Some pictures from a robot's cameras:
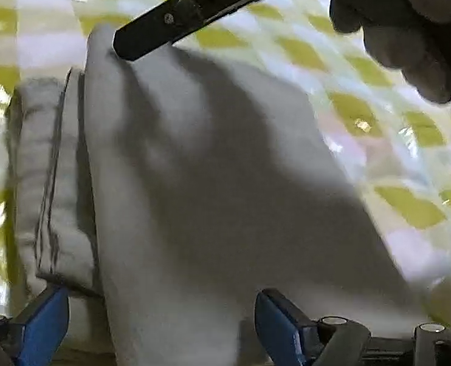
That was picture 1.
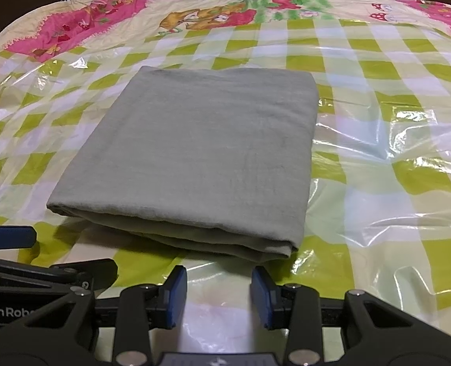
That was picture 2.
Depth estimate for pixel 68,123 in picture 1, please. approximately 212 mm
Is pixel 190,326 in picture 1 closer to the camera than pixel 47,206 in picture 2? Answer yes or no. yes
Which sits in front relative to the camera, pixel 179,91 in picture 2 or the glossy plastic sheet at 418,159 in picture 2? the glossy plastic sheet at 418,159 in picture 2
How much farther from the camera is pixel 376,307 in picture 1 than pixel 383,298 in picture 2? 47 mm
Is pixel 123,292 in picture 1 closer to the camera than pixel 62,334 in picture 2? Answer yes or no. no
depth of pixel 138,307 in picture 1 approximately 150 mm
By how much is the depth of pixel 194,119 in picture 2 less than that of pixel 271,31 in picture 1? 252 mm
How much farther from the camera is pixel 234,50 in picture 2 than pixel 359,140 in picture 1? 77 mm
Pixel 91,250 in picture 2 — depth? approximately 206 mm
